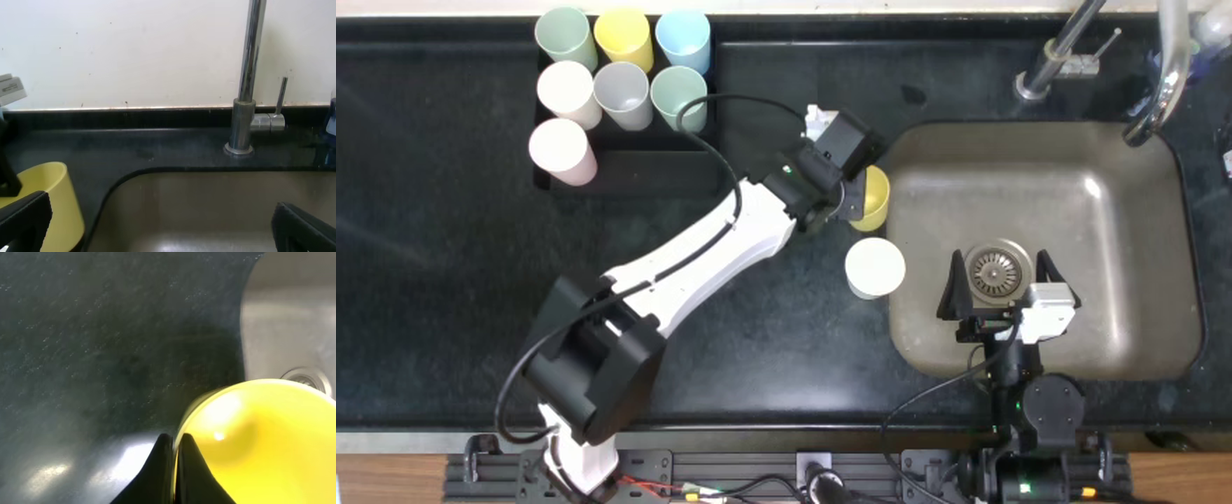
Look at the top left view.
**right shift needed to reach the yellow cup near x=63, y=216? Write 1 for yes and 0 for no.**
0

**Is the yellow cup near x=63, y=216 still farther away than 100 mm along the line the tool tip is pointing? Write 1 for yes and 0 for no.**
0

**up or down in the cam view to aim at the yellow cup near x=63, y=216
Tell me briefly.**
Should be down.

